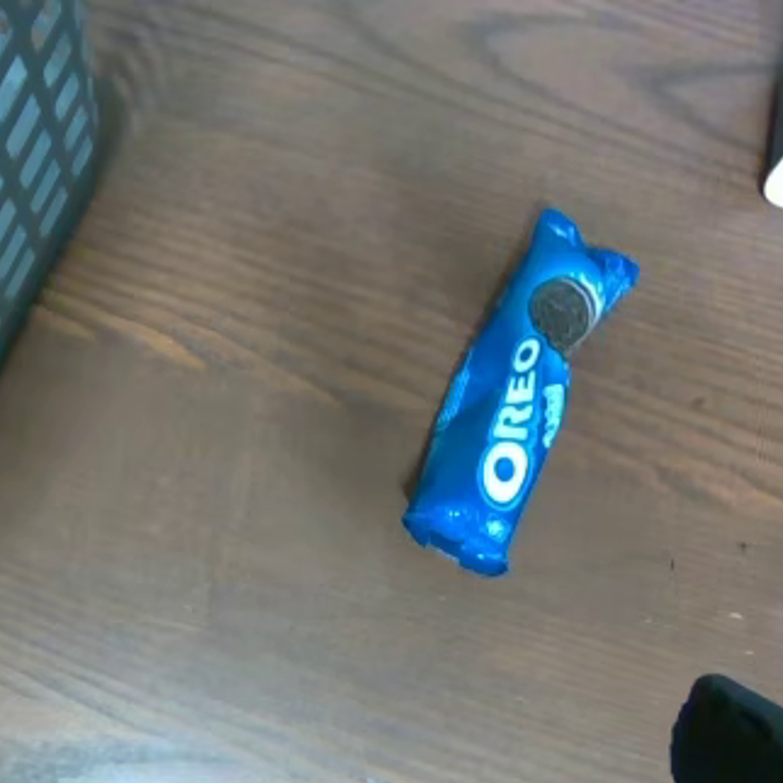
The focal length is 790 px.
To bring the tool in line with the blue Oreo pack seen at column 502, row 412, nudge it right.
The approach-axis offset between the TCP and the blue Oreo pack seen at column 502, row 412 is 28.2 cm.
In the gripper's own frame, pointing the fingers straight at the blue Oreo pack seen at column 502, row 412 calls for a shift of 10.1 cm to the right and 8.6 cm down.
